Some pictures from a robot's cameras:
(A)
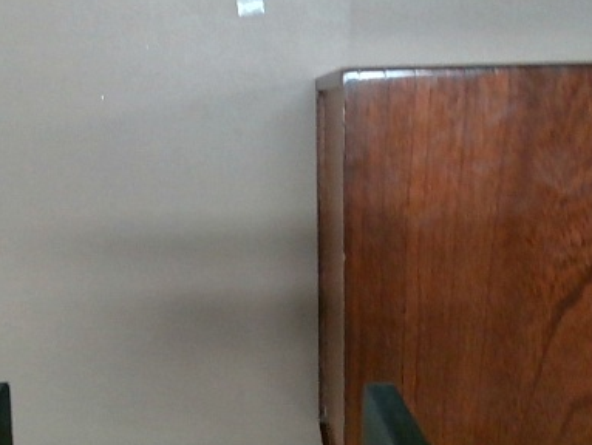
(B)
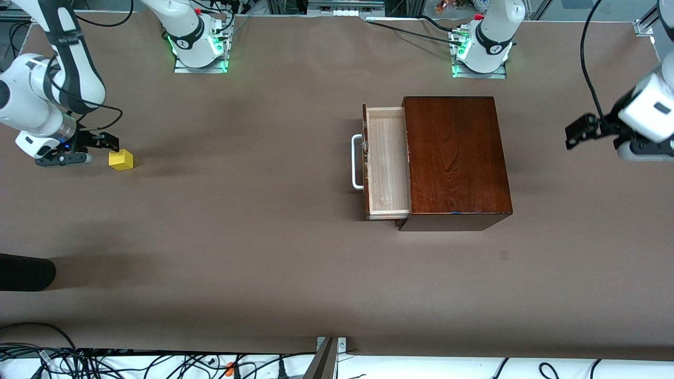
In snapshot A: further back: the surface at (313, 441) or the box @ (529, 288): The surface at (313, 441)
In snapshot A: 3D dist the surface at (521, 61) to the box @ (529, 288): 26.3 cm
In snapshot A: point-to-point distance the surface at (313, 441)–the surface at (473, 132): 38.8 cm
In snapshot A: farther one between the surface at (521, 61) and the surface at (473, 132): The surface at (521, 61)
